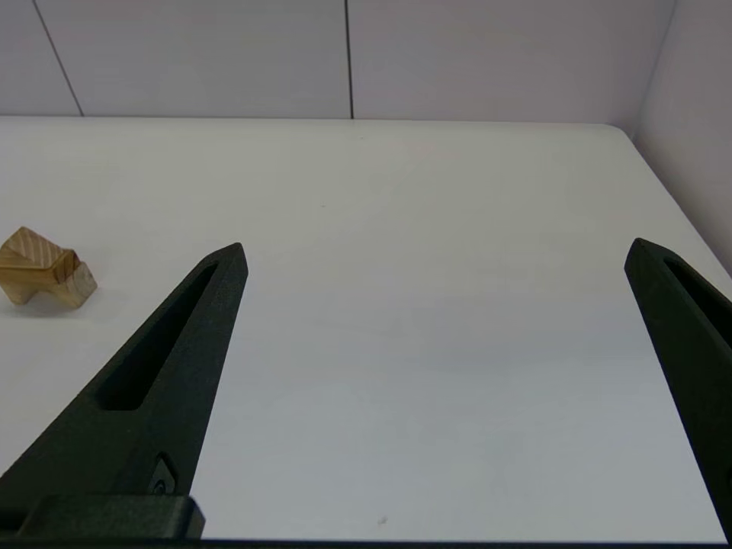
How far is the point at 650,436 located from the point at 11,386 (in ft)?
1.392

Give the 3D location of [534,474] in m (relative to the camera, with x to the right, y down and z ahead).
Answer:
(0.099, 0.117, 0.281)

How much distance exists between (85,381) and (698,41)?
2.150 ft

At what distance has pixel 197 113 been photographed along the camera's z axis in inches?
26.96

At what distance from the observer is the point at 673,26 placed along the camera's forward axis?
1.826 feet

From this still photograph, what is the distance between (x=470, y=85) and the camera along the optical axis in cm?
63.1

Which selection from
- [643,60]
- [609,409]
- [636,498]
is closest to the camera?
[636,498]

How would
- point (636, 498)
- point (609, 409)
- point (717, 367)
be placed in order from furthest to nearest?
point (609, 409) → point (636, 498) → point (717, 367)

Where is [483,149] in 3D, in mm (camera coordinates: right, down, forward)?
(149, -158, 616)

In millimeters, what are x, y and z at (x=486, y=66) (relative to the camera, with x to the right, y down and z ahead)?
(153, -262, 614)

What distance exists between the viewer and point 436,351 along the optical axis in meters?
0.357

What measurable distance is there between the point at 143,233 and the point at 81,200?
113 mm

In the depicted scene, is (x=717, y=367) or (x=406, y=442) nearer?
(x=717, y=367)

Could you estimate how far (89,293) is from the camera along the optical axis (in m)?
0.418

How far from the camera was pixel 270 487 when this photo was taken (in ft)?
0.928

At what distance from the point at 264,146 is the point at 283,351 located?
14.23 inches

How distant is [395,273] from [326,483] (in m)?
0.196

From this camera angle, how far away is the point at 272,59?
2.066 ft

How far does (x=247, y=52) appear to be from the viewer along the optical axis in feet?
2.056

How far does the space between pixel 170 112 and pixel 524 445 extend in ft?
2.055

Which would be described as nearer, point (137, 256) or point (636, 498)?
point (636, 498)

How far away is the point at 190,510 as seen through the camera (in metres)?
0.063

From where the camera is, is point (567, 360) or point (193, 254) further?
point (193, 254)
